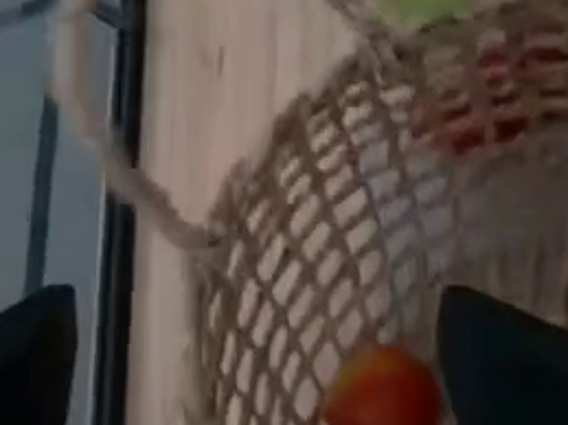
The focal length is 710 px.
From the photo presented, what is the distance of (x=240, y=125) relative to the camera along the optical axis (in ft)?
1.814

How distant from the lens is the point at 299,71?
1.772ft

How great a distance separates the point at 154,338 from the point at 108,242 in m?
0.088

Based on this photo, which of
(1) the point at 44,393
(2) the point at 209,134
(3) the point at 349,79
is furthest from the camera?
(2) the point at 209,134

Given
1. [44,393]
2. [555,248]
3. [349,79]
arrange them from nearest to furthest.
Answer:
[44,393], [349,79], [555,248]

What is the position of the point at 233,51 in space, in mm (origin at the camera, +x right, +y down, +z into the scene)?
(-42, -131, 574)

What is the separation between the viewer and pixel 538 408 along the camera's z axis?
0.087 meters

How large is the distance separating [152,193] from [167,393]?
0.319m

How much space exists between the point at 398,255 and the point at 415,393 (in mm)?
100

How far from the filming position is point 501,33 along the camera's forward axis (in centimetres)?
30.4

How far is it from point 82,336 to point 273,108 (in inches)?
9.57

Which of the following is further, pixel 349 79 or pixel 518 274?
pixel 518 274

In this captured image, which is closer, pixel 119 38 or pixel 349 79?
pixel 349 79

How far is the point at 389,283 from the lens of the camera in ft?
1.424

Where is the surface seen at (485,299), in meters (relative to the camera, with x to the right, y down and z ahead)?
(0.028, 0.012, 0.104)

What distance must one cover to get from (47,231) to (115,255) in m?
1.418

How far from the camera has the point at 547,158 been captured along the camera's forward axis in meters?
0.422

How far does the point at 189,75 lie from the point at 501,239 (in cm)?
29.0

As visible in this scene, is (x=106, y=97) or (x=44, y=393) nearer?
(x=44, y=393)

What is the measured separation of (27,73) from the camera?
2108mm

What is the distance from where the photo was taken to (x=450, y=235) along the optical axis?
0.440 metres

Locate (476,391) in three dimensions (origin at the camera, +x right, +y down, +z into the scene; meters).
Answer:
(0.026, 0.024, 0.100)

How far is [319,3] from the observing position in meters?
0.547
